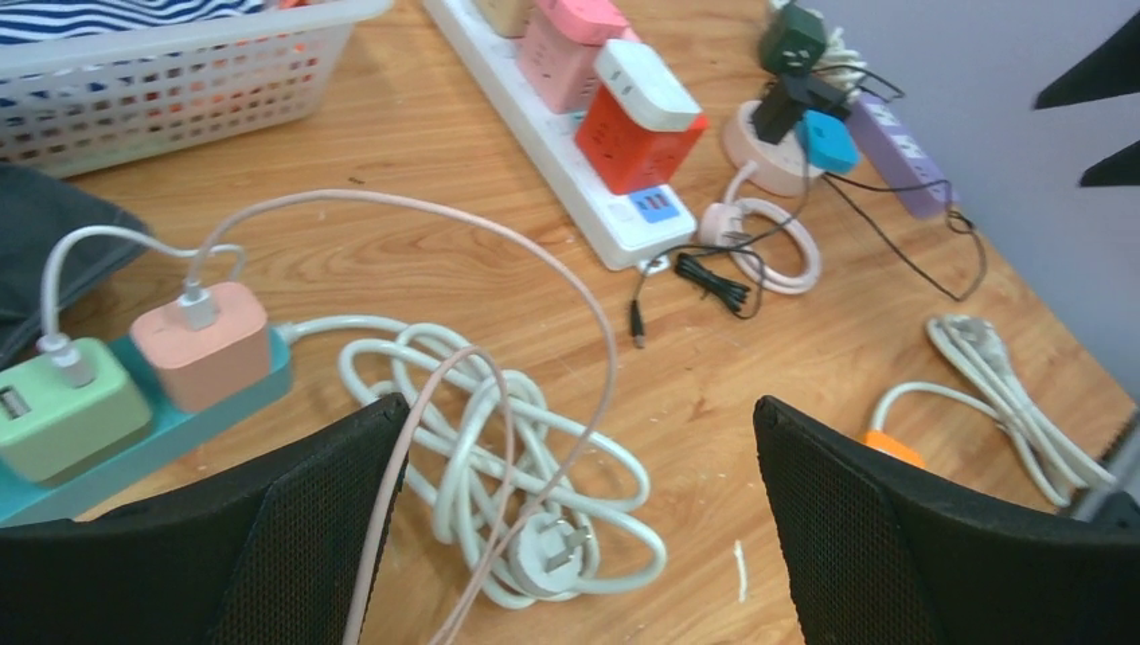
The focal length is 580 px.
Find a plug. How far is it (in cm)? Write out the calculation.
Location: (543, 554)
Opposite edges: (529, 593), (564, 520)
Span in pixels = √((564 − 529)² + (593 − 520)²) = 81 px
True span ≈ 3.5 cm
Depth = focal length × true span ÷ span in pixels = 580 × 3.5 ÷ 81 = 25.1 cm
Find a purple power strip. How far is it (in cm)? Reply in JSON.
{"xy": [881, 135], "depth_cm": 63.4}
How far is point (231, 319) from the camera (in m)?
0.226
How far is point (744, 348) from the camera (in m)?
0.428
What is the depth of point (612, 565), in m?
0.308
